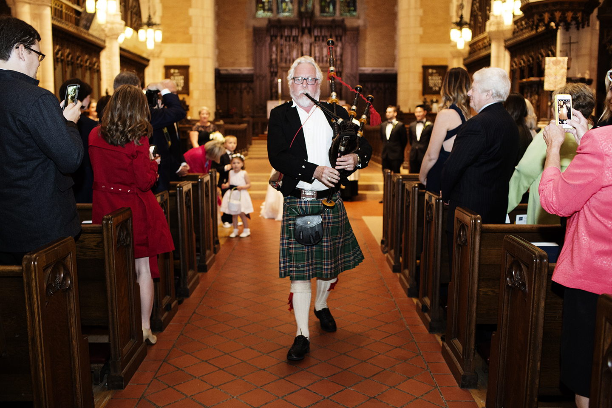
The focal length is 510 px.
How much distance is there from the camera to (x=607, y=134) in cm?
168

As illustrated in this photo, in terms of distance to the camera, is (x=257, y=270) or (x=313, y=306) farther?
(x=257, y=270)

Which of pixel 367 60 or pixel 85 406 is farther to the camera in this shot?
pixel 367 60

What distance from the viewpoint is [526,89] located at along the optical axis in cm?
998

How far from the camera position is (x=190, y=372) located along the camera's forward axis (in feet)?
9.98

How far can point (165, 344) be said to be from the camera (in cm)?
346

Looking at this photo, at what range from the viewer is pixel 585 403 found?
5.89ft

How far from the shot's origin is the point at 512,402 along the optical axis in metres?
2.21

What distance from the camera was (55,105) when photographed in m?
2.26

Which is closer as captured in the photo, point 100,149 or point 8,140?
point 8,140

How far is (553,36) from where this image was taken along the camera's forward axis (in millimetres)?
9359

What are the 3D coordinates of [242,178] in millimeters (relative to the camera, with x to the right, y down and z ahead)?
(-857, -339, 6777)

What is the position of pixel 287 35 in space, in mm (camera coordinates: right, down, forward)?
(-729, -6783, 20422)

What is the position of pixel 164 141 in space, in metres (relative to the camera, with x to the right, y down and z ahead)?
(-1.24, -0.54, 4.43)

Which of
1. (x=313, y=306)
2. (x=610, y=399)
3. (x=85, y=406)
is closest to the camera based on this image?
(x=610, y=399)

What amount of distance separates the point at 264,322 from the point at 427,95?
15.3 meters

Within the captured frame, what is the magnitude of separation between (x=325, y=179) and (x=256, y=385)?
4.04 ft

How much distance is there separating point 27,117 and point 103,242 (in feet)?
2.56

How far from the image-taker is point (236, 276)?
16.7 feet

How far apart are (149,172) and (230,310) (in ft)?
4.94

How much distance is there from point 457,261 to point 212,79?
53.6 ft

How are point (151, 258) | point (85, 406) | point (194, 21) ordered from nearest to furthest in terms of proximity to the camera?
1. point (85, 406)
2. point (151, 258)
3. point (194, 21)

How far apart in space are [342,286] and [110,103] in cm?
268
